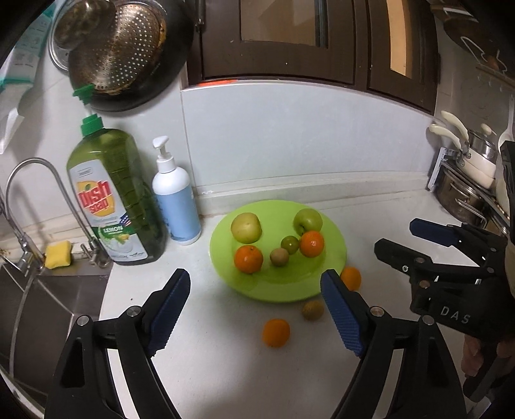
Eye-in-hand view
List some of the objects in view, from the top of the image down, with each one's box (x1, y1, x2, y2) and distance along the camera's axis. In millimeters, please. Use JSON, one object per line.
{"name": "green dish soap bottle", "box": [67, 85, 166, 265], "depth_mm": 187}
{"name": "blue white pump bottle", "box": [152, 136, 201, 245], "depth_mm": 262}
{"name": "green plate", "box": [210, 200, 346, 302], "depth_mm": 268}
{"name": "green apple", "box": [293, 208, 323, 236], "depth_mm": 313}
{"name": "green apple", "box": [230, 212, 262, 244], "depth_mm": 305}
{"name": "orange fruit", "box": [299, 231, 324, 258], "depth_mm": 284}
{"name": "small green lime", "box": [281, 236, 299, 255], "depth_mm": 298}
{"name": "orange fruit", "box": [234, 245, 264, 274], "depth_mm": 266}
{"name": "brown round fruit", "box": [270, 248, 289, 267], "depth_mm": 282}
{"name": "orange fruit", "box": [340, 266, 361, 291], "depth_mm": 245}
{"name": "brown round fruit", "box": [302, 300, 324, 321], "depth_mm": 218}
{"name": "orange fruit", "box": [262, 319, 290, 348], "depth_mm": 193}

